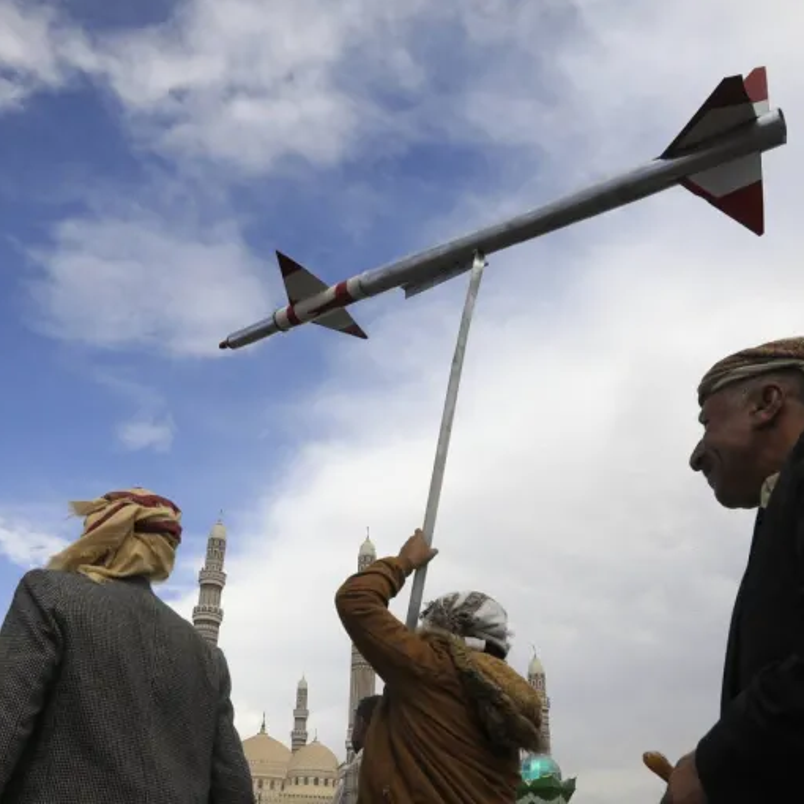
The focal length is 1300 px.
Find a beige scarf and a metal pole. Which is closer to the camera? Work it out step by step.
Beige scarf: at (123, 536), depth ≈ 290.6 cm
Metal pole: at (446, 432), depth ≈ 351.2 cm
Compare the depths: 290.6 < 351.2
Closer: beige scarf
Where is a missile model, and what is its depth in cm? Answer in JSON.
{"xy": [684, 163], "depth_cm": 448.8}
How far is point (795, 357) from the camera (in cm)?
217.4
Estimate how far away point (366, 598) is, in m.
2.875
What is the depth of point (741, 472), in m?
2.189
